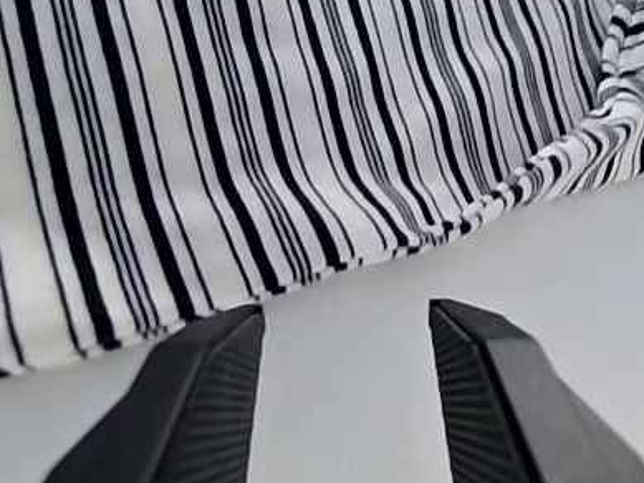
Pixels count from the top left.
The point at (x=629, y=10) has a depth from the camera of 20 cm.
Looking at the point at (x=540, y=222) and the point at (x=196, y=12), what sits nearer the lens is the point at (x=196, y=12).
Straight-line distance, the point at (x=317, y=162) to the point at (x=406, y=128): 3 cm.
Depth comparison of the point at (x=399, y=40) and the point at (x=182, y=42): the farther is the point at (x=399, y=40).
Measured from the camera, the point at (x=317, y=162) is 15 cm away.
